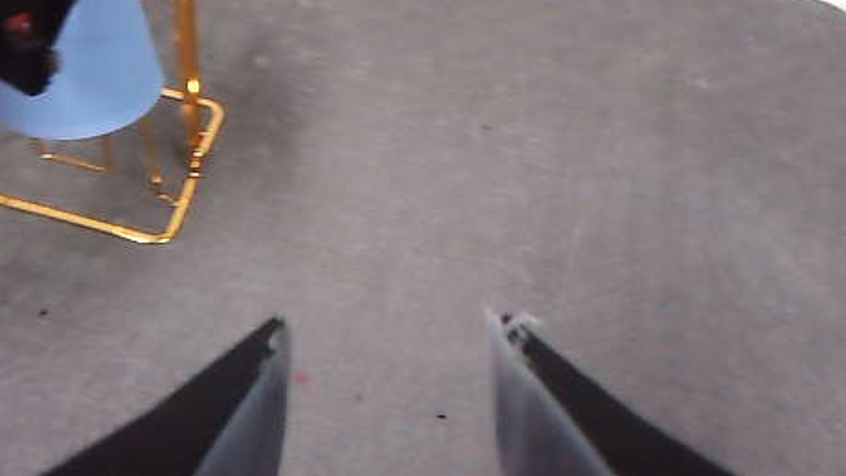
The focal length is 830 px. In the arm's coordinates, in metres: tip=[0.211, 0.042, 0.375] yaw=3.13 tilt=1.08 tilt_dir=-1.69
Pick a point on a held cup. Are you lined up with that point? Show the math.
Held cup: at (105, 54)
Where the gripper would land if lowered vertically: below the image
Error right in the image ≈ -0.107 m
Error up in the image ≈ 0.230 m
Image right, in the arm's axes = (cos(yaw), sin(yaw)) = (cos(3.13), sin(3.13)) = (-1.000, 0.012)
Image up, in the arm's axes = (-sin(yaw), cos(yaw)) = (-0.012, -1.000)
Move = error right × image right + error up × image up = -0.107 × (-1.000, 0.012) + 0.230 × (-0.012, -1.000) = (0.104, -0.231) m
New position = tip + move = (0.211, 0.042) + (0.104, -0.231) = (0.315, -0.189) m
Length of the move = √(0.104² + (-0.231)²) = 0.253 m
Lined up (within 0.02 m)? 0.253 ≥ 0.02, so no
